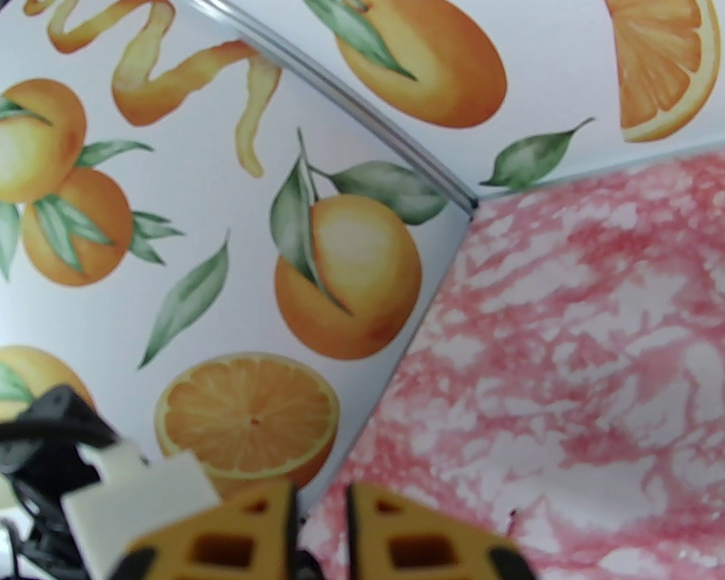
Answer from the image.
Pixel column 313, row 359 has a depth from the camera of 30.4 in.
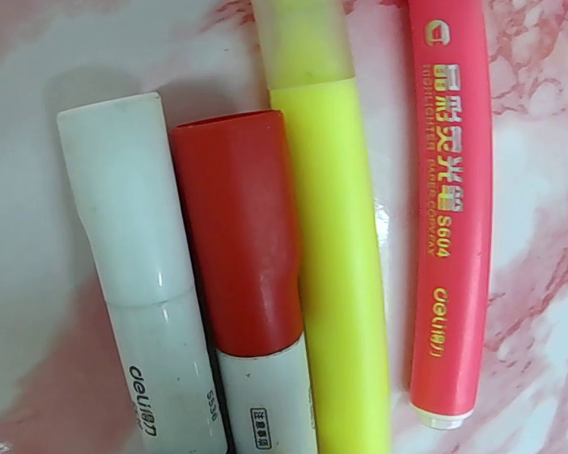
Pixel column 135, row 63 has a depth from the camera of 3.4 in.
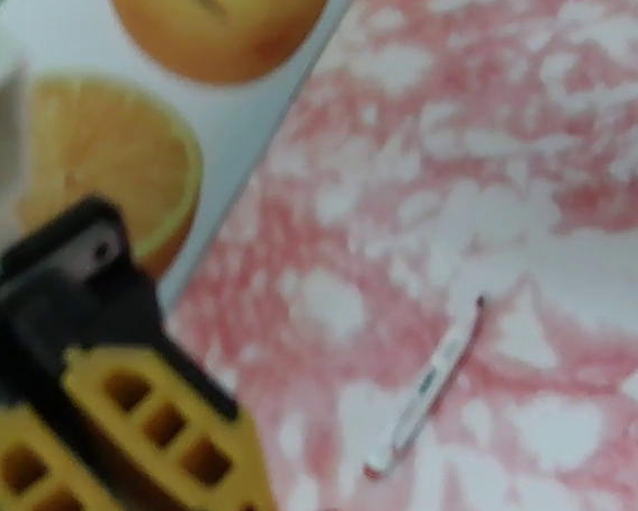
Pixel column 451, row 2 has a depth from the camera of 24.8 in.
